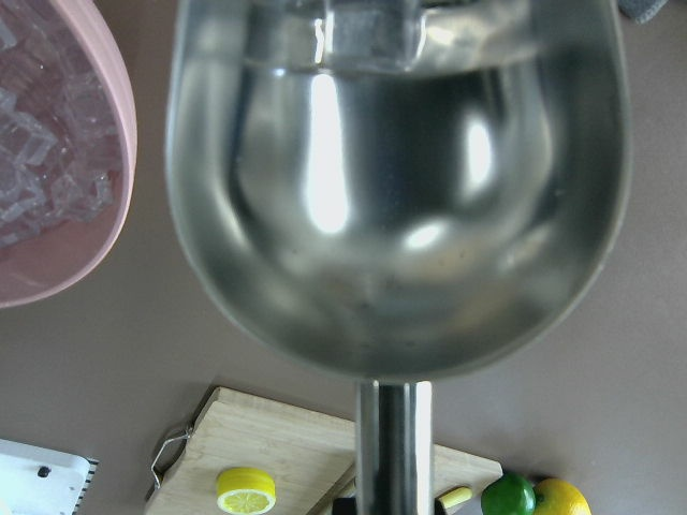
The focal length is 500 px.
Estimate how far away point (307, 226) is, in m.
0.11
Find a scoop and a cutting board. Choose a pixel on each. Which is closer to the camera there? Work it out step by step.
Scoop: pixel (397, 181), depth ≈ 11.8 cm
Cutting board: pixel (302, 445), depth ≈ 48.2 cm
Comparison: 11.8 < 48.2
Answer: scoop
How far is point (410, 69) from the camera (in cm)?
12.1
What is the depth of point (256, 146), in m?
0.12
